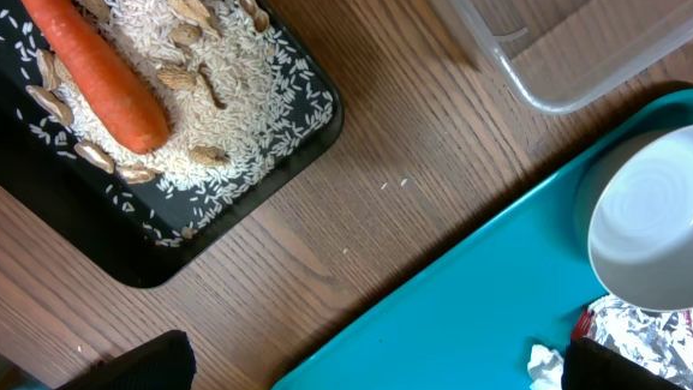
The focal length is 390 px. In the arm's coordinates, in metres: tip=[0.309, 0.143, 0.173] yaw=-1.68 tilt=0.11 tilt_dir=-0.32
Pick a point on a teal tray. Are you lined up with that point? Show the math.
Teal tray: pixel (419, 369)
Spot straight below the gripper: (373, 172)
Gap right in the picture ≈ 0.039 m
Gap up in the picture ≈ -0.166 m
Picture right, in the arm's axes = (cos(yaw), sin(yaw)) = (cos(-1.68), sin(-1.68)) = (-0.109, -0.994)
Picture up, in the arm's axes = (-sin(yaw), cos(yaw)) = (0.994, -0.109)
Move = gap right × picture right + gap up × picture up = 0.039 × (-0.109, -0.994) + (-0.166) × (0.994, -0.109) = (-0.169, -0.021) m
Target = tip + move = (0.309, 0.143) + (-0.169, -0.021) = (0.140, 0.122) m
Length of the move = √((-0.169)² + (-0.021)²) = 0.170 m
Lined up (within 0.02 m)? 0.170 ≥ 0.02, so no
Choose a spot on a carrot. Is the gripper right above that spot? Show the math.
Carrot: pixel (126, 107)
Spot straight below the gripper: (373, 172)
Gap right in the picture ≈ -0.137 m
Gap up in the picture ≈ 0.044 m
Picture right, in the arm's axes = (cos(yaw), sin(yaw)) = (cos(-1.68), sin(-1.68)) = (-0.109, -0.994)
Picture up, in the arm's axes = (-sin(yaw), cos(yaw)) = (0.994, -0.109)
Move = gap right × picture right + gap up × picture up = -0.137 × (-0.109, -0.994) + 0.044 × (0.994, -0.109) = (0.059, 0.131) m
Target = tip + move = (0.309, 0.143) + (0.059, 0.131) = (0.368, 0.274) m
Length of the move = √(0.059² + 0.131²) = 0.144 m
Lined up (within 0.02 m)? 0.144 ≥ 0.02, so no
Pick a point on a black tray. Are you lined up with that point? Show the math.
Black tray: pixel (67, 191)
Spot straight below the gripper: (373, 172)
Gap right in the picture ≈ -0.196 m
Gap up in the picture ≈ -0.010 m
Picture right, in the arm's axes = (cos(yaw), sin(yaw)) = (cos(-1.68), sin(-1.68)) = (-0.109, -0.994)
Picture up, in the arm's axes = (-sin(yaw), cos(yaw)) = (0.994, -0.109)
Move = gap right × picture right + gap up × picture up = -0.196 × (-0.109, -0.994) + (-0.010) × (0.994, -0.109) = (0.011, 0.196) m
Target = tip + move = (0.309, 0.143) + (0.011, 0.196) = (0.320, 0.339) m
Length of the move = √(0.011² + 0.196²) = 0.196 m
Lined up (within 0.02 m)? 0.196 ≥ 0.02, so no
